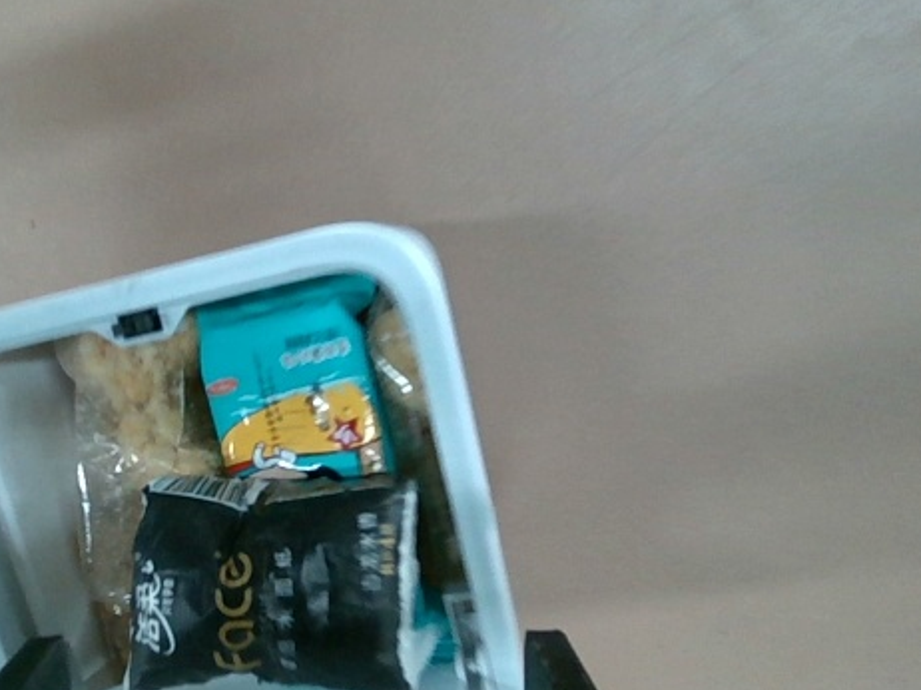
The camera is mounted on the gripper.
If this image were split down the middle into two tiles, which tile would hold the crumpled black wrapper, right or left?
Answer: left
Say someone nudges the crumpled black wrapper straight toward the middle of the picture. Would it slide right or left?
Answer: right
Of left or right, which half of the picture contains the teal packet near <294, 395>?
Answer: left
